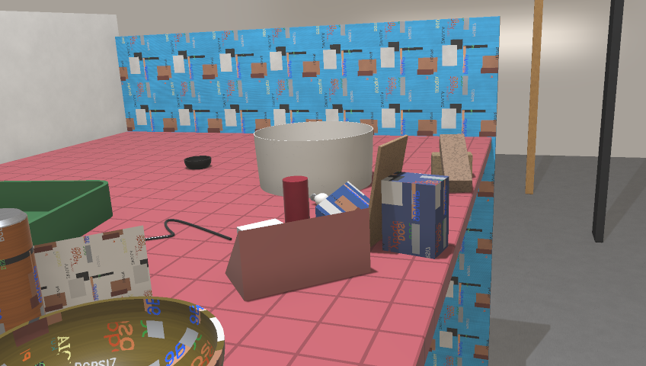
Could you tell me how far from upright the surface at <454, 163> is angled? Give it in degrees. 65
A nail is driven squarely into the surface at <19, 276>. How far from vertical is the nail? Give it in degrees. 90
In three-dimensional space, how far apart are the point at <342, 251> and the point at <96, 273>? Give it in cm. 25.9
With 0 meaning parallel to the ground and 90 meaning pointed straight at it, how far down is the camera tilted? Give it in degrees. 15
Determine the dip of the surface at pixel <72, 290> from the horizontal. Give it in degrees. 90
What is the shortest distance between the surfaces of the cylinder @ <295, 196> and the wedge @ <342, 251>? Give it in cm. 8.4
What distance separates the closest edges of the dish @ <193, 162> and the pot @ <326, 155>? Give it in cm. 18.0
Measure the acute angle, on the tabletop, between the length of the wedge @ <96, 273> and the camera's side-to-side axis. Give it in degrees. 62
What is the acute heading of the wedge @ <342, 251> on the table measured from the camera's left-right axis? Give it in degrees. 24
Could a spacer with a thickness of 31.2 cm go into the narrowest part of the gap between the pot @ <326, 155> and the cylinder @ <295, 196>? no
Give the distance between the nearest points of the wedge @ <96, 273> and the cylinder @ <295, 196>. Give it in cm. 21.6
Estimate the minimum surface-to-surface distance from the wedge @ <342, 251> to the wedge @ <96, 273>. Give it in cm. 8.9
